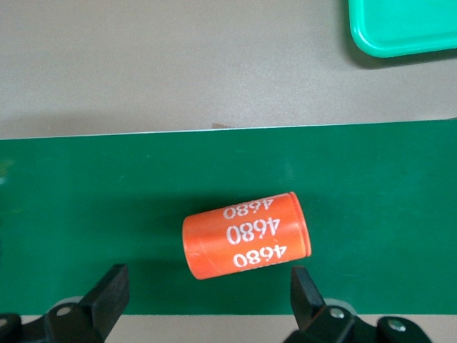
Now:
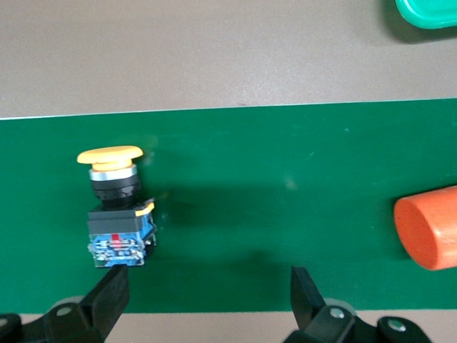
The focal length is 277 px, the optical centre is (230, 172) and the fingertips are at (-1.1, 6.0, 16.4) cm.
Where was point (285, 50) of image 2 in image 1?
[255, 75]
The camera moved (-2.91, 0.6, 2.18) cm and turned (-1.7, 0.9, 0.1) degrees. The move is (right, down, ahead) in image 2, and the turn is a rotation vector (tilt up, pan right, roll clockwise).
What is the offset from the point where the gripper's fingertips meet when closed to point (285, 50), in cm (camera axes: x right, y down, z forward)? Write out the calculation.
Same point in image 1: (255, 75)
Lens distortion: small
With the camera's turn undone = (255, 75) rotated by (1.7, -0.9, -0.1) degrees = (251, 66)
Shift in x = 251 - 285 = -34 px
Pixels from centre = 251 - 230 = 21 px
Depth = (focal length · move right - pixels from centre · move ahead) / shift = (277 · (-2.91) - 21 · 2.18) / (-34) = (-806.07 - 45.78) / (-34) = -851.85 / (-34) = 25.1 cm
Right of the camera = (x - centre x) · depth / focal length = (285 - 230) · 25.1 / 277 = 5.0 cm
Down from the camera = (y - centre y) · depth / focal length = (50 - 172) · 25.1 / 277 = -11.1 cm
Offset = (right, down, depth) - fingertips = (5.0, -11.1, 25.1) - (-1.1, 6.0, 16.4) = (6.1, -17.1, 8.7) cm
Is that point where the fingertips would close? no
